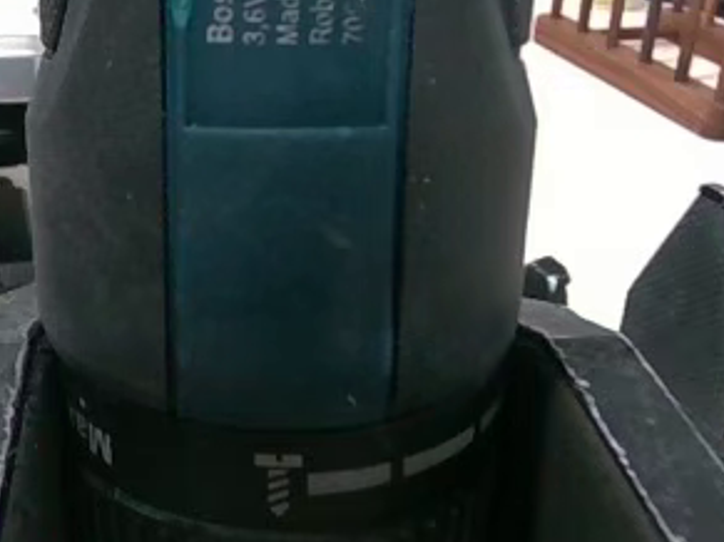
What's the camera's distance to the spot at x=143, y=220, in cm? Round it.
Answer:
Roughly 6cm from the viewpoint.
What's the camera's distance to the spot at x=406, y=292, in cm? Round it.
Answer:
About 7cm.
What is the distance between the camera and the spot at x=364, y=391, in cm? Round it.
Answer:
It's roughly 7cm from the lens.
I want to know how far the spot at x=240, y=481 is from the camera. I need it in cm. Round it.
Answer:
7cm.
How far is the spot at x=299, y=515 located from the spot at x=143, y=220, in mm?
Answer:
Around 24mm.
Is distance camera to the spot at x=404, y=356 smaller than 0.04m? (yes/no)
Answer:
No
